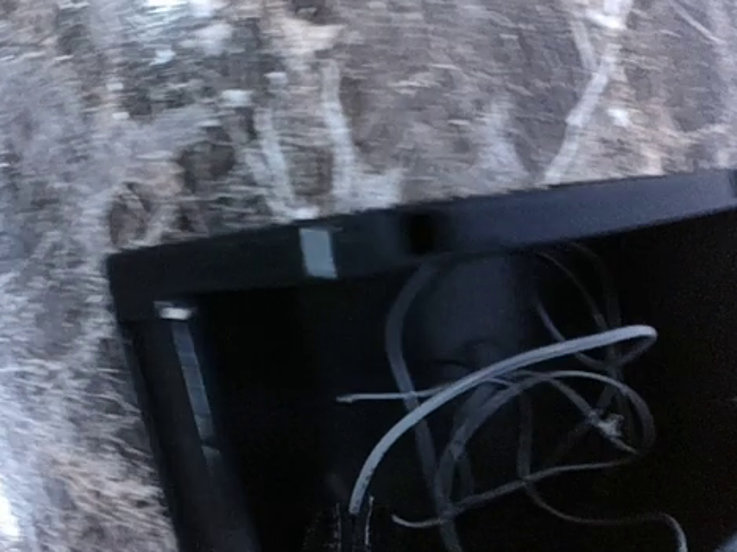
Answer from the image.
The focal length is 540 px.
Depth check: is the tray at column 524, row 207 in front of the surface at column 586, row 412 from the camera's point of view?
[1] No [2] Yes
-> 2
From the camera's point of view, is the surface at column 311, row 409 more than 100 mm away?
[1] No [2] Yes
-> 2
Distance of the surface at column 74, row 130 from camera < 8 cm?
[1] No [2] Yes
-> 1
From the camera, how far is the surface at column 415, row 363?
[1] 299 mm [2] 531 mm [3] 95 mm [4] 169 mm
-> 4
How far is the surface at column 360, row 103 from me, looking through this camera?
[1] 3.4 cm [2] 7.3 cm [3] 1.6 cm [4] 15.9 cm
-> 4
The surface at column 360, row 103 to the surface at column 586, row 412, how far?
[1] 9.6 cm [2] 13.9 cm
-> 2
